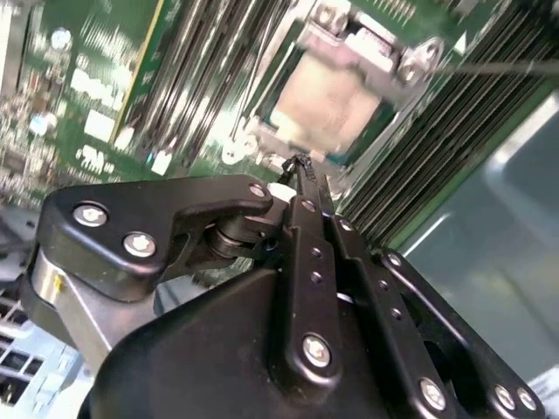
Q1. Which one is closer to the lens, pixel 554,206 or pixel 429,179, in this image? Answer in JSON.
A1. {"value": "pixel 554,206"}

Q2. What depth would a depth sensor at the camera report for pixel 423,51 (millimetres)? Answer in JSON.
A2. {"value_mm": 158}

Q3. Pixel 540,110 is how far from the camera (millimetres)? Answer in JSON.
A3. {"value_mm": 171}

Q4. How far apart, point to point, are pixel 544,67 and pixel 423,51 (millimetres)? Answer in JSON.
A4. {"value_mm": 58}

